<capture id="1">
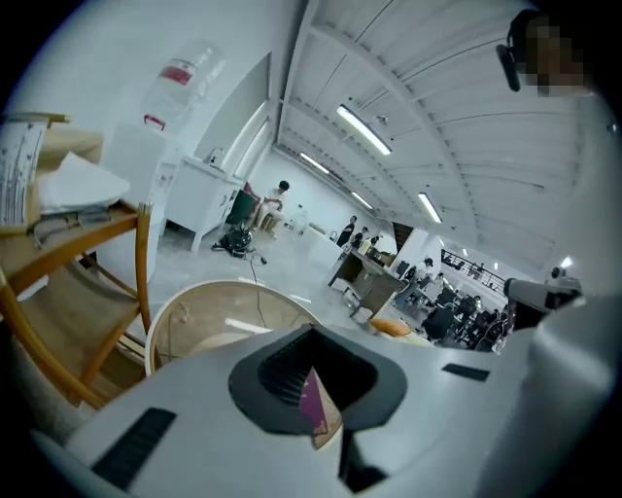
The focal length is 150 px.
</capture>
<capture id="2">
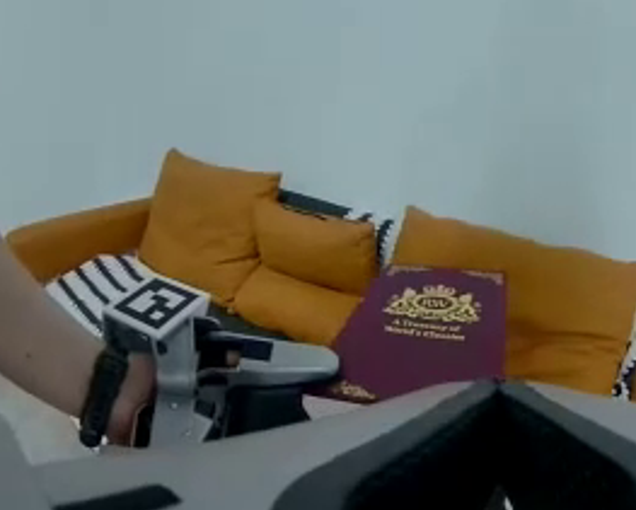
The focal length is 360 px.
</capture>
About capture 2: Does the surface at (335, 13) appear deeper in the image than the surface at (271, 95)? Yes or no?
no

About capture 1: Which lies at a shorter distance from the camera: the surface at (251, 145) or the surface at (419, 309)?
the surface at (251, 145)

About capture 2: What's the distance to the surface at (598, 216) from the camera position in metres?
0.62 m

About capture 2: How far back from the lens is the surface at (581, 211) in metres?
0.64 m

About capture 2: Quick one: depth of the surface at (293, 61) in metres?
1.05 m

